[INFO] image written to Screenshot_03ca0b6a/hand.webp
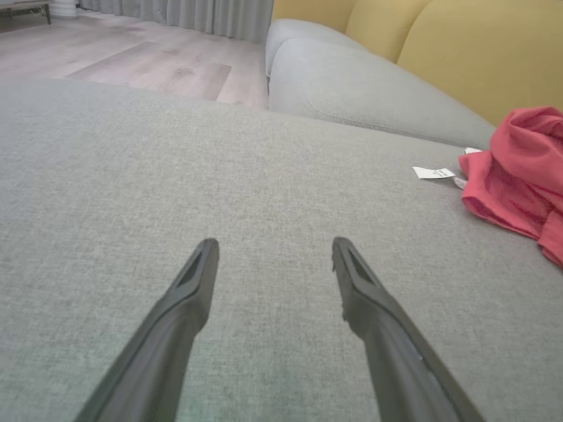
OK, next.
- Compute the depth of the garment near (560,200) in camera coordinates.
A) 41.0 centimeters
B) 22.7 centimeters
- B)
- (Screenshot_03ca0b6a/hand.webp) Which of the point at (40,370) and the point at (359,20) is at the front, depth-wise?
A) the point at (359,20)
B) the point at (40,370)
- B)
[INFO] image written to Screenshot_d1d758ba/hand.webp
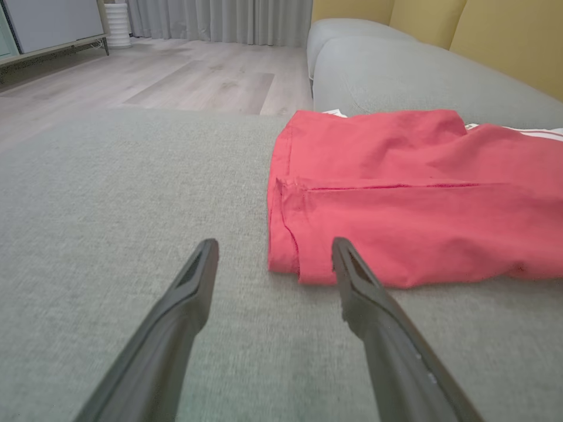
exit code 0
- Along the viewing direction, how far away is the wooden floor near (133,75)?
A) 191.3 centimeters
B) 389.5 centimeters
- A)
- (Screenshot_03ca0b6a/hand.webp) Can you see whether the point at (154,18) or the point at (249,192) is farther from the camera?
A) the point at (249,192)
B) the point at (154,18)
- B)
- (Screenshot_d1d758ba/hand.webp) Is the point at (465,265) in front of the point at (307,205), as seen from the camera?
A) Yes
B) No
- A)
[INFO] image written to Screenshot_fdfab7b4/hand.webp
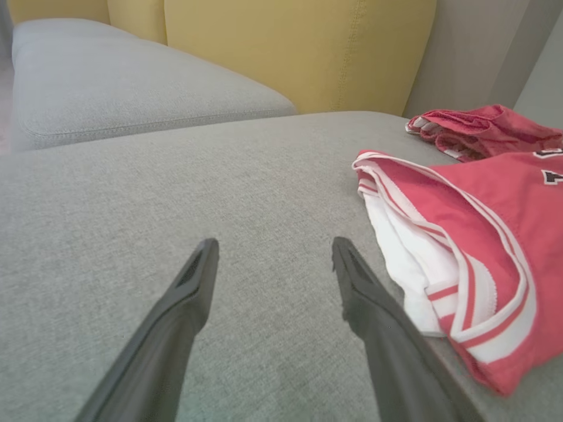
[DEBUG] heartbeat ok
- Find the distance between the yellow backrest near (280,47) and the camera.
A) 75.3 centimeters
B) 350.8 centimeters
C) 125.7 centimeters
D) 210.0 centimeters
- A)
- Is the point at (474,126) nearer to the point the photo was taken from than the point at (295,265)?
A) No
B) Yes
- A)
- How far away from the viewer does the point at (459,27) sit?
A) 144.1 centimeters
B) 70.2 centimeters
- B)
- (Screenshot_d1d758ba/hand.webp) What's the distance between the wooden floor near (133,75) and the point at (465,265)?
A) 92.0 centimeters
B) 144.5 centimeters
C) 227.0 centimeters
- C)
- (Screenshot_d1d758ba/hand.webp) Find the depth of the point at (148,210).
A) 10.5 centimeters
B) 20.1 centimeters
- B)
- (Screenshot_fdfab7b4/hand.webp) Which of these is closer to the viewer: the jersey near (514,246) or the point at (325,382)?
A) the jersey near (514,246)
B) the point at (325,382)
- B)
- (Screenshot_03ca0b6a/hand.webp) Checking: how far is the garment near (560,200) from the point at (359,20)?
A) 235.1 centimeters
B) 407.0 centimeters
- A)
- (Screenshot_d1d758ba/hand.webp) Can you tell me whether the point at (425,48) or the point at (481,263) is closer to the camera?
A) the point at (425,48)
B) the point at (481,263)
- B)
